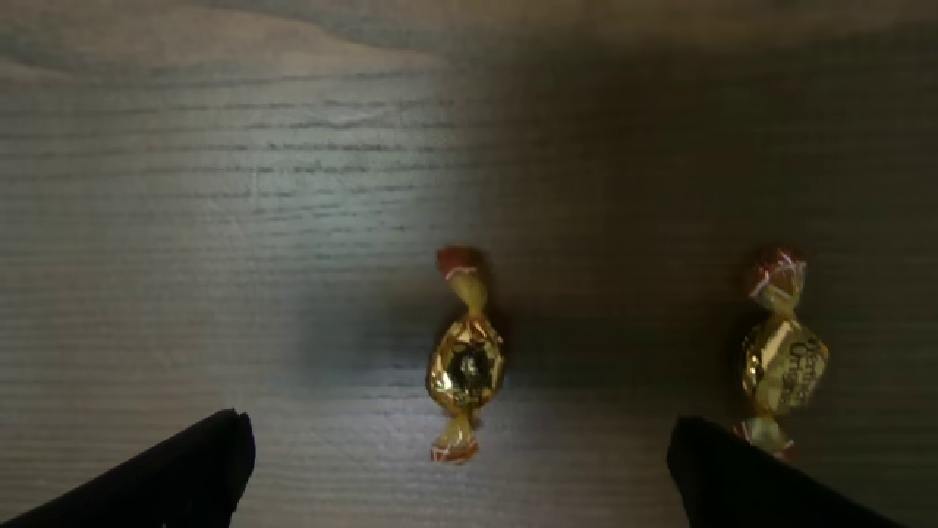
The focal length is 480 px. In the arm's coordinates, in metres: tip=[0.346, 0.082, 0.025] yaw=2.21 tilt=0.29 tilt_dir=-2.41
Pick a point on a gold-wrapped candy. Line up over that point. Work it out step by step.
Gold-wrapped candy: pixel (466, 360)
Going straight down, the gripper lands at: (471, 365)
Error right in the picture ~ -0.002 m
Error up in the picture ~ 0.001 m
Picture right, in the arm's axes = (cos(yaw), sin(yaw)) = (cos(2.21), sin(2.21)) = (-0.597, 0.803)
Picture up, in the arm's axes = (-sin(yaw), cos(yaw)) = (-0.803, -0.597)
Move = error right * picture right + error up * picture up = -0.002 * (-0.597, 0.803) + 0.001 * (-0.803, -0.597) = (0.000, -0.002) m
New position = tip + move = (0.346, 0.082) + (0.000, -0.002) = (0.346, 0.080) m
Length of the move = sqrt(0.000**2 + (-0.002)**2) = 0.002 m
Lined up before moving (within 0.02 m)? 0.002 < 0.02, so yes
